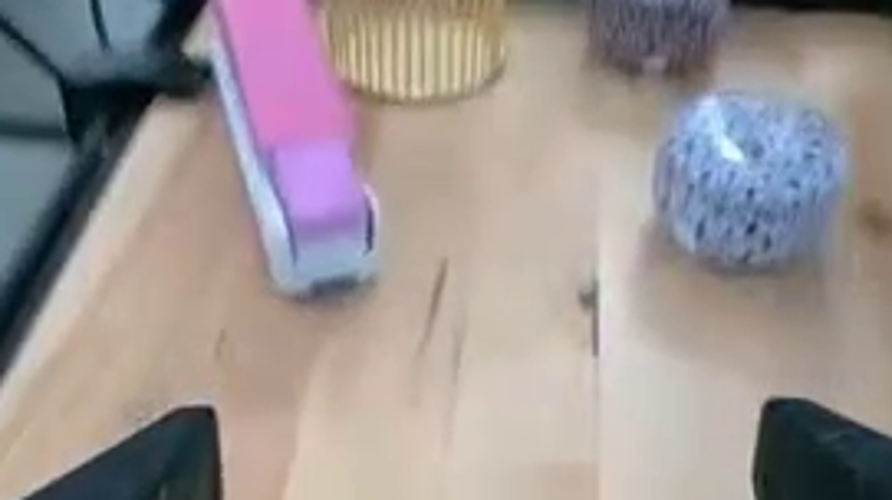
- How much is the width of the small patterned round pot at x=752, y=162? Use a full sentence.
- To fit around the small patterned round pot at x=752, y=162, the fingers should spread 5.8 cm.
- Tell me the distance from the viewpoint to the small patterned round pot at x=752, y=162. Use a full sentence.
- Seen from the camera, the small patterned round pot at x=752, y=162 lies at a depth of 34.4 cm.
